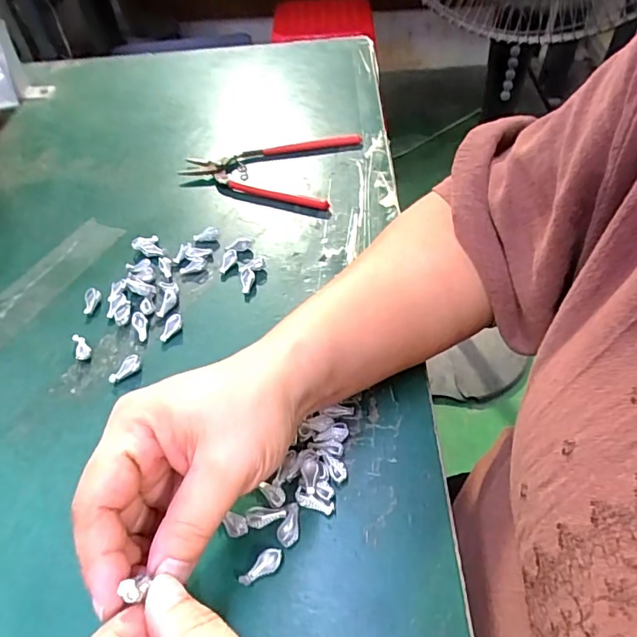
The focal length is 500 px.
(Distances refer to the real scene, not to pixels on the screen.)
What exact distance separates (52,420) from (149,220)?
0.197m

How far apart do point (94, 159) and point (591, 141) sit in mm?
468

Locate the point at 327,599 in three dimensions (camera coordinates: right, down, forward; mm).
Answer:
(4, 135, 239)

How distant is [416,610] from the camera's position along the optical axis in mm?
231

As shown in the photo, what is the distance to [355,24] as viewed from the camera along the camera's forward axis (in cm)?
123.1

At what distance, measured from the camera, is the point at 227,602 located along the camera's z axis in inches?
9.40

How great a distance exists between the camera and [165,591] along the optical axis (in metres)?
0.179

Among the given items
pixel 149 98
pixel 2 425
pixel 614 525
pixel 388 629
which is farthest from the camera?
pixel 149 98

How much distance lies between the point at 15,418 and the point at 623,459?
1.090ft

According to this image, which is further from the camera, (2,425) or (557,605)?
(2,425)

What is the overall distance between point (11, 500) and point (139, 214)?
25.4cm

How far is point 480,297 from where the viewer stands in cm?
29.4

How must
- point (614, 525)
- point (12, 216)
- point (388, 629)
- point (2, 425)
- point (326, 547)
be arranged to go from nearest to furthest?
1. point (614, 525)
2. point (388, 629)
3. point (326, 547)
4. point (2, 425)
5. point (12, 216)

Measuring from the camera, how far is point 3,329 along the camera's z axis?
364 mm

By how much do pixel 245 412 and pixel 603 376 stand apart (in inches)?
5.57

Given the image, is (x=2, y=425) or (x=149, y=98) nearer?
(x=2, y=425)

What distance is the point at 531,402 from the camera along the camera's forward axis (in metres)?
0.232

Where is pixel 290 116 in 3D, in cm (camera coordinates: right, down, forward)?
(-3.1, -22.3, 54.6)

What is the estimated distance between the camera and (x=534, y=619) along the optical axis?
205mm

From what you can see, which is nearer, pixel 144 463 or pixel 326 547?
pixel 144 463

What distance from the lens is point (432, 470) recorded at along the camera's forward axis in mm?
274

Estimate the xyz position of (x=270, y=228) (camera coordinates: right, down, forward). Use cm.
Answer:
(-4.0, -7.6, 41.8)

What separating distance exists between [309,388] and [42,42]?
1.603m
